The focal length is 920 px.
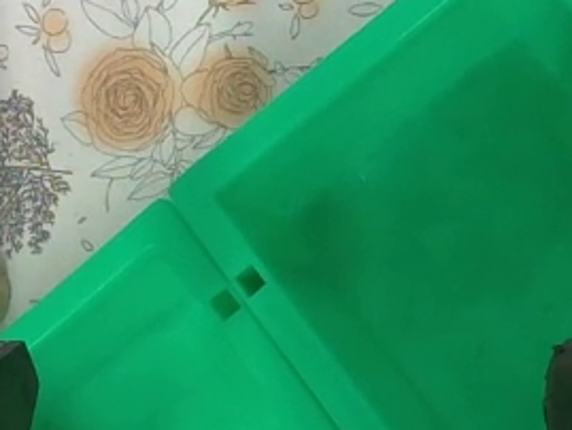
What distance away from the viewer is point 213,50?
33.5cm

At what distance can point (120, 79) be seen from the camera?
0.343 meters

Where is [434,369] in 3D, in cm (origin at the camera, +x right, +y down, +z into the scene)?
(4.9, 5.1, 30.3)

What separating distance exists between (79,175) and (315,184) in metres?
0.098

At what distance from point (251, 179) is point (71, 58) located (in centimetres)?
13.1

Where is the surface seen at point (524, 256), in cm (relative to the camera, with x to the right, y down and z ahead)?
(7.7, 1.4, 29.9)

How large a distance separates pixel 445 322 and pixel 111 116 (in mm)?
143

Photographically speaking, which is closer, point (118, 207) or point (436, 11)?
point (436, 11)

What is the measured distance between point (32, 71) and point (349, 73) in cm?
16.1

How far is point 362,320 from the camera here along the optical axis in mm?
309

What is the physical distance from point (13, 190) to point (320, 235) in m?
0.122

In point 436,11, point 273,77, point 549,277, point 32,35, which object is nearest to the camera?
point 436,11

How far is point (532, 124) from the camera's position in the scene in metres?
0.301

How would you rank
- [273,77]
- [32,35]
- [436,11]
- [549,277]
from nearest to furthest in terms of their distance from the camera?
[436,11] < [549,277] < [273,77] < [32,35]

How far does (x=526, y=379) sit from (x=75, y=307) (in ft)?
0.475

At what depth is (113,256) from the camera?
254 millimetres

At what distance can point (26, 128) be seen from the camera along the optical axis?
1.155 ft

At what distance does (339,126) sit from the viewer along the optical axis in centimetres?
25.7

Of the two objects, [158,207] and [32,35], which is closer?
[158,207]

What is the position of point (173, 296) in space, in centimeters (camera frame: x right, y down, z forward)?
(-3.8, 2.8, 30.7)

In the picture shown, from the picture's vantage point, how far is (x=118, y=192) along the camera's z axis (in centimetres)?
34.0

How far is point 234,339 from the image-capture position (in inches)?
9.58

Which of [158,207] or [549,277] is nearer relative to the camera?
[158,207]
